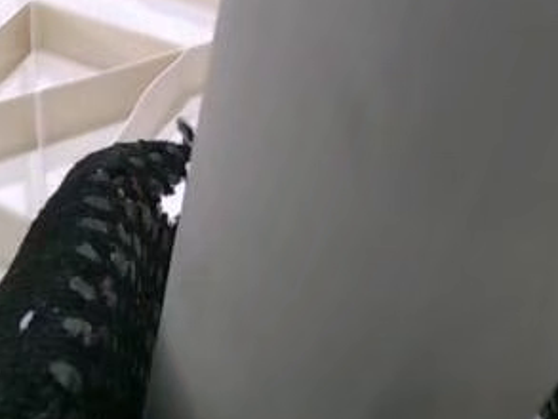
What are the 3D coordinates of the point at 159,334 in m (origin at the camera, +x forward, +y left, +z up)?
(0.067, 0.010, -0.011)

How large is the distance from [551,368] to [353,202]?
0.079 ft

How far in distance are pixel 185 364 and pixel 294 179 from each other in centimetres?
2.0

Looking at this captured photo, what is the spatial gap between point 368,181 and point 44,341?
0.028 m

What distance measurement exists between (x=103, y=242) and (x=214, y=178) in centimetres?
1.7

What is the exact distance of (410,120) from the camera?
54 mm

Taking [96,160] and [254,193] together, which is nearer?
[254,193]

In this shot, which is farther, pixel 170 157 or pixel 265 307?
pixel 170 157

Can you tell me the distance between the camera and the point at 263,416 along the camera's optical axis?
0.061 meters

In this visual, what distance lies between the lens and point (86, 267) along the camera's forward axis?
66 millimetres

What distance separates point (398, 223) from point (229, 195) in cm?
1.2

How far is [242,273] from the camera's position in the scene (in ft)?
0.189

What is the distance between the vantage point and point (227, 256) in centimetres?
5.8

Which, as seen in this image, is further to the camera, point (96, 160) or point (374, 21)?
point (96, 160)

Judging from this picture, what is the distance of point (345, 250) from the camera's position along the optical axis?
0.054 m

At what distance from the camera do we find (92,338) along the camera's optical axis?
61 mm

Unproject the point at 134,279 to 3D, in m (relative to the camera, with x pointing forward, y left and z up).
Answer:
(0.069, 0.013, -0.006)

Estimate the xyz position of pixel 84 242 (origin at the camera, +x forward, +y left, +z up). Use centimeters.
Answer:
(6.9, 1.7, -0.3)

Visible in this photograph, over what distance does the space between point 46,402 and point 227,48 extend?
0.095 ft

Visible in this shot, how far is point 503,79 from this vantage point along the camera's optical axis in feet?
0.171

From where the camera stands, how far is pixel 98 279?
66 mm
